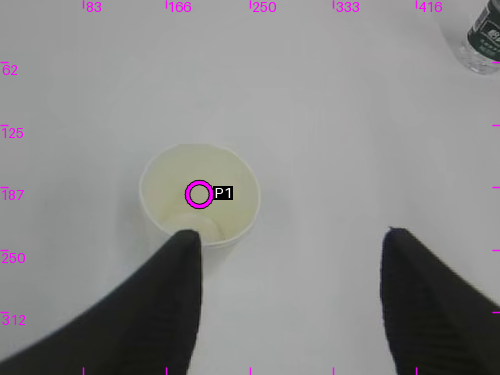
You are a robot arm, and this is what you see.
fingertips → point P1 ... 23.0 centimetres
